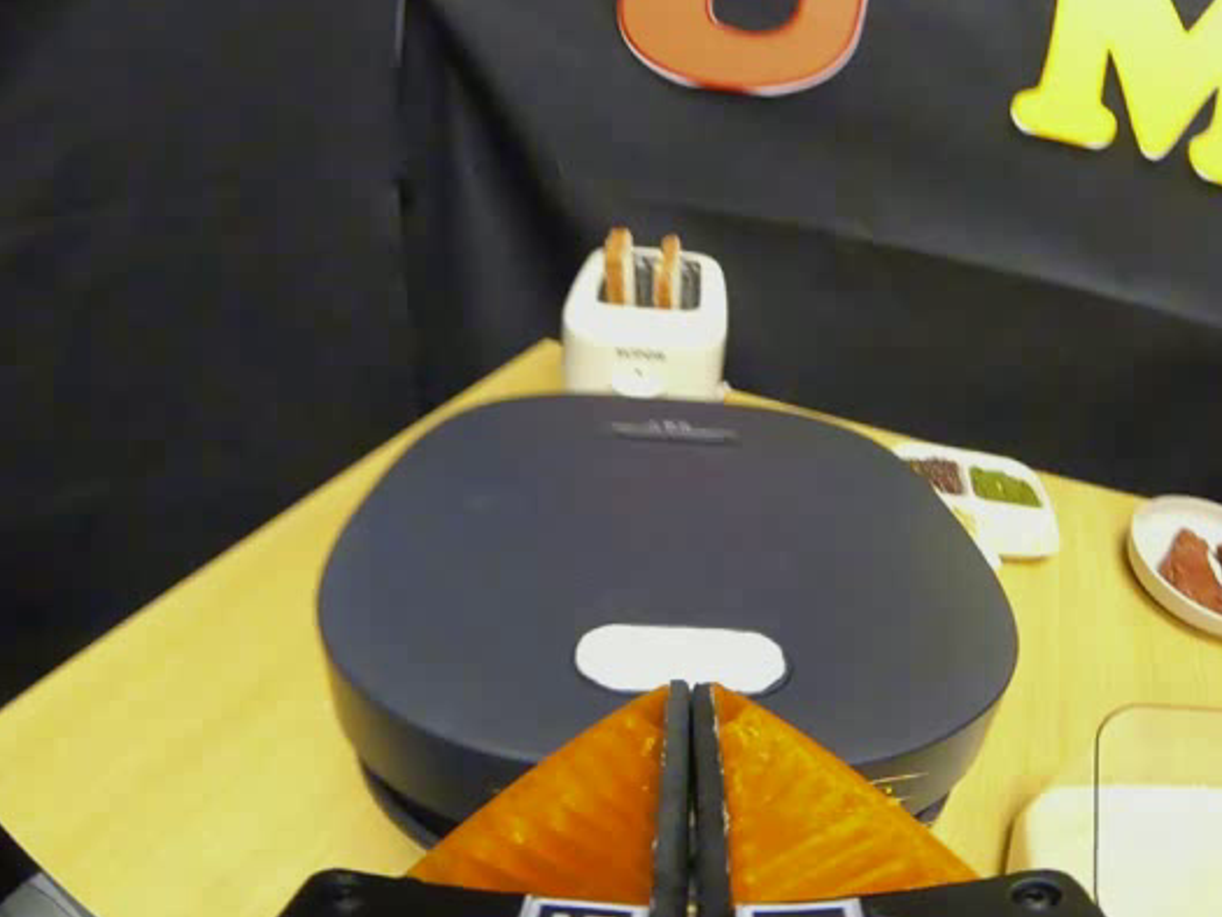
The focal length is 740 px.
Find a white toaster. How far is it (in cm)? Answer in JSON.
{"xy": [643, 336], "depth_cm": 58.9}
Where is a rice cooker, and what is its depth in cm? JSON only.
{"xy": [657, 536], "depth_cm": 27.8}
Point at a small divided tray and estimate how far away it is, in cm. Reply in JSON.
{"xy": [999, 494], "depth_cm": 66.6}
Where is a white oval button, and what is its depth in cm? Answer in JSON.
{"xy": [678, 655], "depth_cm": 22.3}
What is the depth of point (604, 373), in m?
0.60
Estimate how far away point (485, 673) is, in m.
0.20
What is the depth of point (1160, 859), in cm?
29.2
